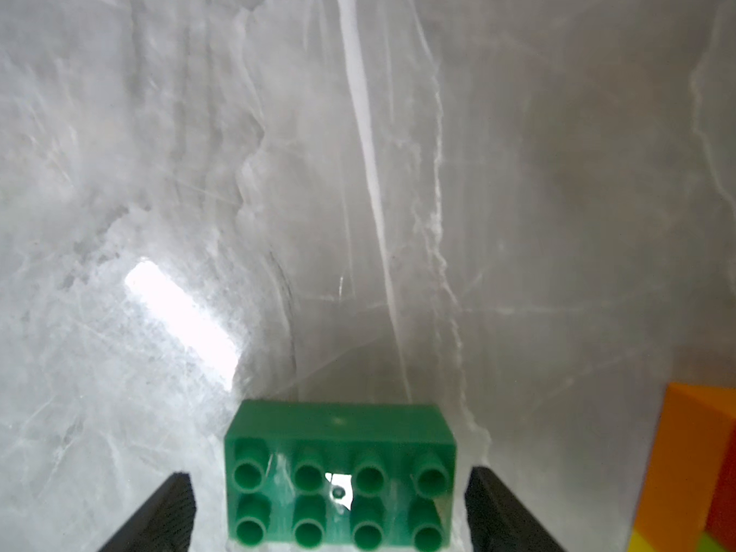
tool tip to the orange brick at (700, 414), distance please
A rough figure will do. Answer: 0.11 m.
